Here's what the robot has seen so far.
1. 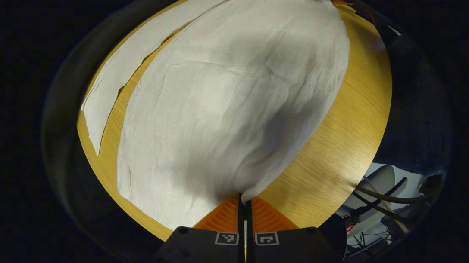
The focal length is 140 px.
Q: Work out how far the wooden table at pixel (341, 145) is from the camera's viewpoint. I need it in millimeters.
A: 109 mm
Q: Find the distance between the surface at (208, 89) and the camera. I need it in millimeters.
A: 141 mm
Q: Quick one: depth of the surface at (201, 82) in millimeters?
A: 144 mm
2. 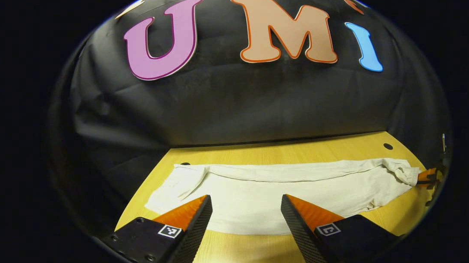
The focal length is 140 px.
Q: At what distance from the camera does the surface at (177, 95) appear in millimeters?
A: 330 mm
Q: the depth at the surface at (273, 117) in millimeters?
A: 350 mm
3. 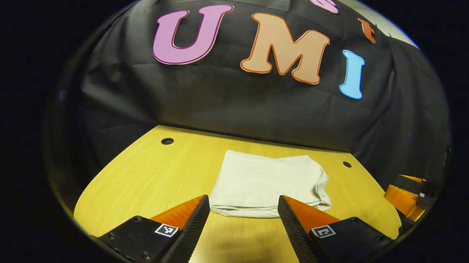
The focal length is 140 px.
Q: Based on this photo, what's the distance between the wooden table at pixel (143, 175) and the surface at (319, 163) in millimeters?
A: 632 mm
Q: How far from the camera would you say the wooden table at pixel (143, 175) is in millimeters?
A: 321 mm
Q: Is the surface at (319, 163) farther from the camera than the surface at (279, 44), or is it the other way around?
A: the surface at (319, 163)
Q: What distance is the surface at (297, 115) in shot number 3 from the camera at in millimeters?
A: 498 mm
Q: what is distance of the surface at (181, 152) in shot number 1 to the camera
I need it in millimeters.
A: 145 mm
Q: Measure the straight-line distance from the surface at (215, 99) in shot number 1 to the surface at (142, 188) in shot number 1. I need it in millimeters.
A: 178 mm
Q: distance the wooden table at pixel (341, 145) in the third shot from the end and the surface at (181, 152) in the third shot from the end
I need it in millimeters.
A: 173 mm
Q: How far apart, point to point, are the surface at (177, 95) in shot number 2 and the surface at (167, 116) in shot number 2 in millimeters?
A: 80 mm
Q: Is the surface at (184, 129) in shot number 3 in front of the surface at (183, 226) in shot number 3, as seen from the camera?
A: no
